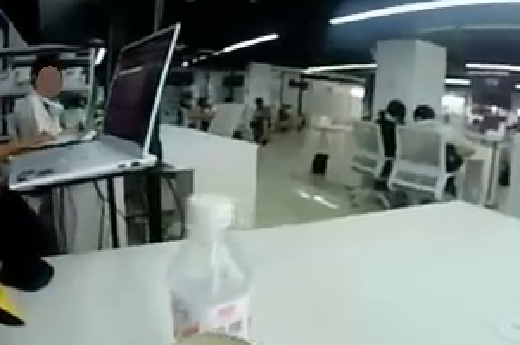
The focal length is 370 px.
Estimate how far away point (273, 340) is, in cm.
37.8
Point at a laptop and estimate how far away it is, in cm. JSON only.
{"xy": [158, 47], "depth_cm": 62.3}
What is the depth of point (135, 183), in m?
2.187
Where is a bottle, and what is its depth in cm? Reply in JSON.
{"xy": [208, 275], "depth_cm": 24.1}
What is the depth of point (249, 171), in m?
2.160
